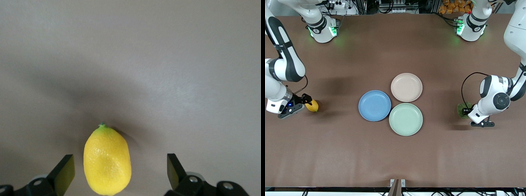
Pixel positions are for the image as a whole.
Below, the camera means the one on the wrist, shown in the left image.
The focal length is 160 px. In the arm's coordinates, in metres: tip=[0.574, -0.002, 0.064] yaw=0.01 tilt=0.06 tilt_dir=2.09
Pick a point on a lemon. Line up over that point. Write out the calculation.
Lemon: pixel (107, 161)
Going straight down, the gripper lands at: (123, 143)
Error right in the image ≈ -0.018 m
Error up in the image ≈ -0.014 m
Image right, in the arm's axes = (cos(yaw), sin(yaw)) = (cos(0.01), sin(0.01)) = (1.000, 0.010)
Image up, in the arm's axes = (-sin(yaw), cos(yaw)) = (-0.010, 1.000)
Move = error right × image right + error up × image up = -0.018 × (1.000, 0.010) + (-0.014) × (-0.010, 1.000) = (-0.018, -0.014) m
Target = tip + move = (0.574, -0.002) + (-0.018, -0.014) = (0.556, -0.016) m
Distance to move = √((-0.018)² + (-0.014)²) = 0.023 m
Lined up to begin with (within 0.02 m)? 0.023 ≥ 0.02, so no
